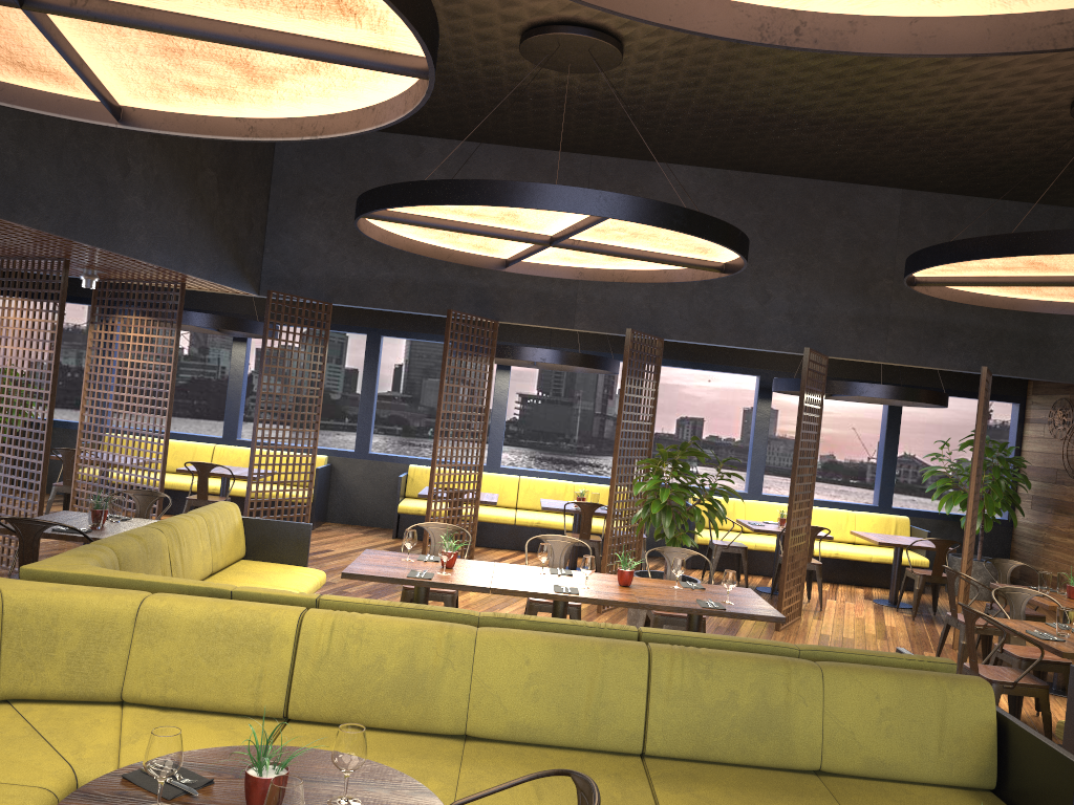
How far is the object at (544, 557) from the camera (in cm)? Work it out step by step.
Edge pixels: (547, 543), (542, 569)
Physical size ≈ 17.9 cm
Size in pixels = √((547 - 542)² + (569 - 543)²) = 26 px
Focal length ≈ 930 px
Depth = focal length × physical size / size in pixels = 930 × 17.9 / 26 = 640.3 cm
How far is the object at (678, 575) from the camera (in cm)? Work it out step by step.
Edge pixels: (679, 557), (675, 589)
Physical size ≈ 21.8 cm
Size in pixels = √((679 - 675)² + (589 - 557)²) = 32 px
Depth = focal length × physical size / size in pixels = 930 × 21.8 / 32 = 633.6 cm
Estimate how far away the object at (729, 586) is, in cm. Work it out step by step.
Edge pixels: (729, 569), (729, 604)
Physical size ≈ 22.2 cm
Size in pixels = 604 - 569 = 35 px
Depth = focal length × physical size / size in pixels = 930 × 22.2 / 35 = 589.9 cm
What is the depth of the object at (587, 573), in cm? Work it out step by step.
Edge pixels: (587, 554), (586, 589)
Physical size ≈ 22.3 cm
Size in pixels = √((587 - 586)² + (589 - 554)²) = 35 px
Depth = focal length × physical size / size in pixels = 930 × 22.3 / 35 = 592.5 cm
